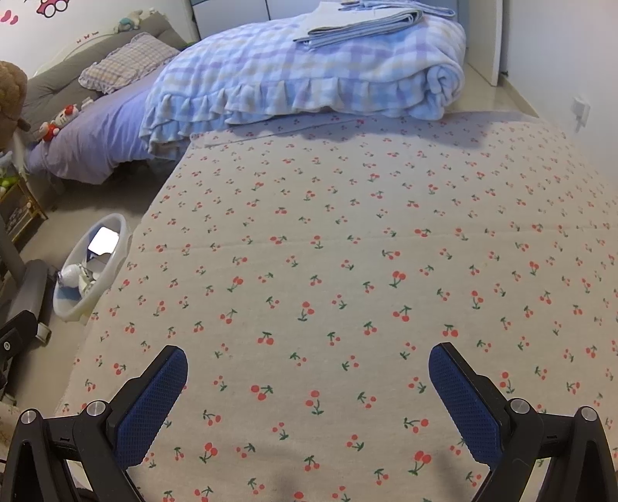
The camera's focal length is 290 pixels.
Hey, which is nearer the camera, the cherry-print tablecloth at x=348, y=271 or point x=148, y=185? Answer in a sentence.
The cherry-print tablecloth at x=348, y=271 is closer.
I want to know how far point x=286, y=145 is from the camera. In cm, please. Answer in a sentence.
It's 43.4 cm away.
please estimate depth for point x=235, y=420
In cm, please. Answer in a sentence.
It's about 19.0 cm away.
